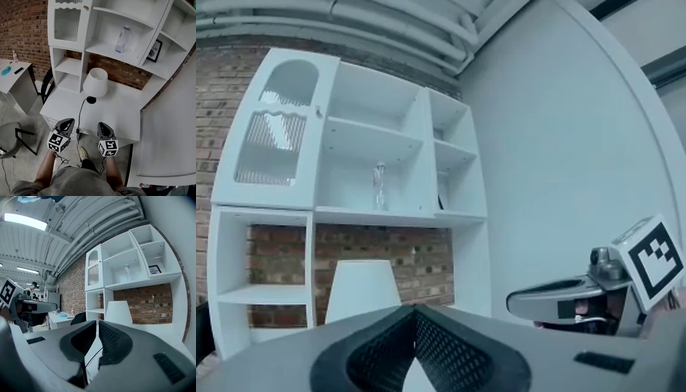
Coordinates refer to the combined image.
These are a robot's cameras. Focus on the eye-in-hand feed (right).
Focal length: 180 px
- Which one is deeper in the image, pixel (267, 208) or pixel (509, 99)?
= pixel (509, 99)
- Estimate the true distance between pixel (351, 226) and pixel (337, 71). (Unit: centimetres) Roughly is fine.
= 66
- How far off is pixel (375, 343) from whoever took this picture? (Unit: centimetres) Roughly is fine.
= 6
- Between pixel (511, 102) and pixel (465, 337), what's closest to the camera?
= pixel (465, 337)
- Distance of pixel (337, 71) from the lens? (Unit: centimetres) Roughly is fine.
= 56
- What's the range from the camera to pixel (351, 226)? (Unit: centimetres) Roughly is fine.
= 74
